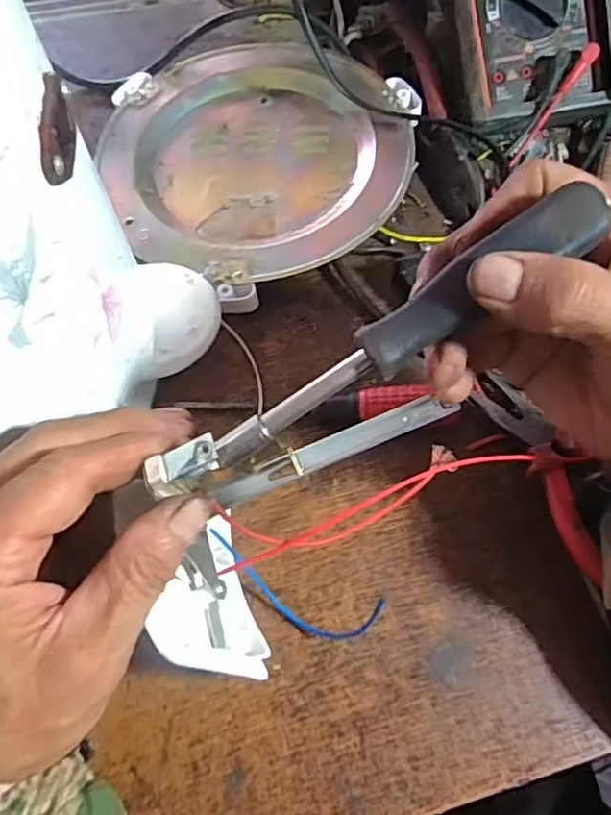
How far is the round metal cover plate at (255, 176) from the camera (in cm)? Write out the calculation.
Opposite edges: (96, 163), (416, 163)
Real span ~ 21.9 cm
Span in pixels = 416 - 96 = 320 px
Focal length ~ 610 px
Depth = focal length * real span / span in pixels = 610 * 21.9 / 320 = 41.7 cm
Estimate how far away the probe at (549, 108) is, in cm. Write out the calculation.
Opposite edges: (598, 43), (508, 164)
Real span ~ 9.8 cm
Span in pixels = sqrt((598 - 508)**2 + (164 - 43)**2) = 151 px
Depth = focal length * real span / span in pixels = 610 * 9.8 / 151 = 39.6 cm
